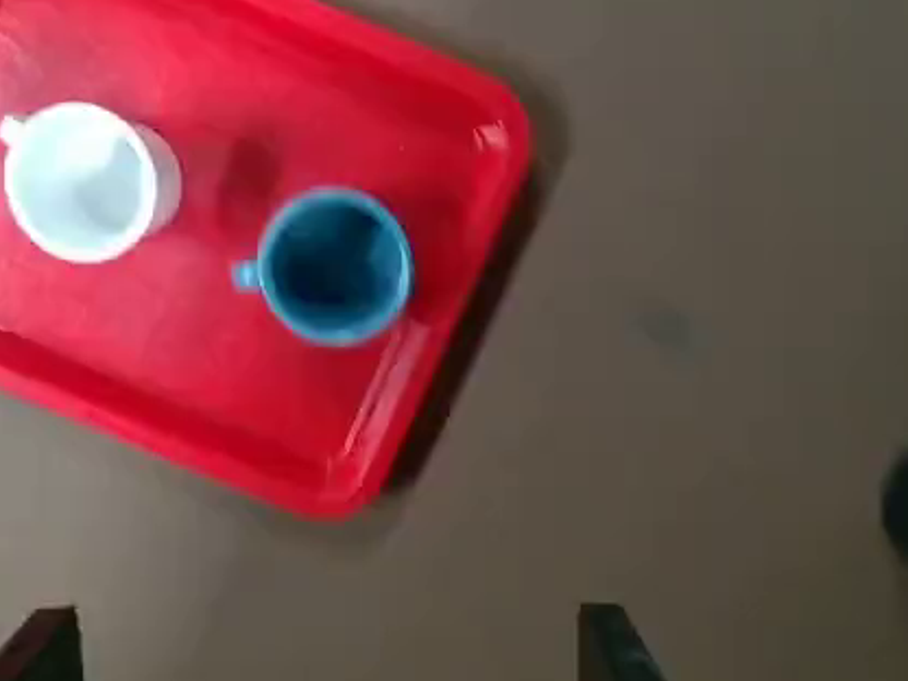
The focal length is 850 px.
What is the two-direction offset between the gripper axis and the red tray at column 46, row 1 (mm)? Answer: left 179; up 192
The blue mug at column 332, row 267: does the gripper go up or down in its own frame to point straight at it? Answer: up
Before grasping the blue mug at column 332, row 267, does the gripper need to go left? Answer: yes
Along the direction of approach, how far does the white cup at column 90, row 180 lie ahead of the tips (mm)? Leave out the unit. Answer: 314
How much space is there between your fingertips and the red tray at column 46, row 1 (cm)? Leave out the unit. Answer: 42.4
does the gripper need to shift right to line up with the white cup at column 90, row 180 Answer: no
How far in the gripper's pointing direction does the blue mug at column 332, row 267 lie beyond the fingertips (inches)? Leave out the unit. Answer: 13.1
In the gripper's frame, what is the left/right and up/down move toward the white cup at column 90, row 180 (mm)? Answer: left 151; up 93
